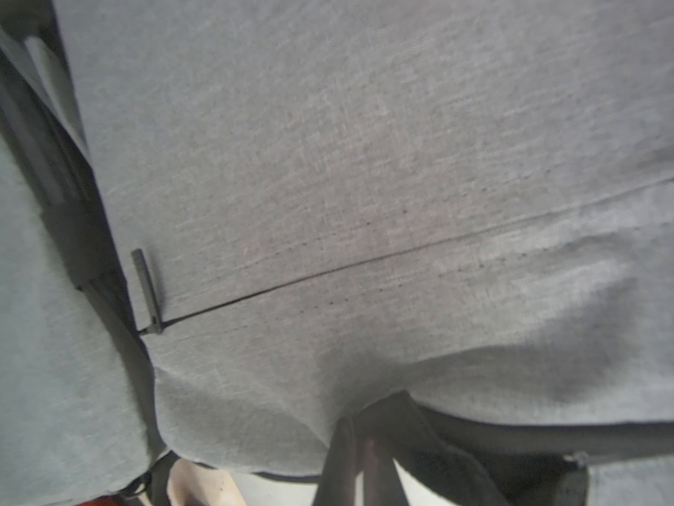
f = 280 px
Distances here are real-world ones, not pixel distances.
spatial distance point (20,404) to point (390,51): 9 in
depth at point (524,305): 3 in
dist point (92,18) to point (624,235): 8 in
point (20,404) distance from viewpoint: 6 in
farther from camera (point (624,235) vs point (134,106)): point (134,106)
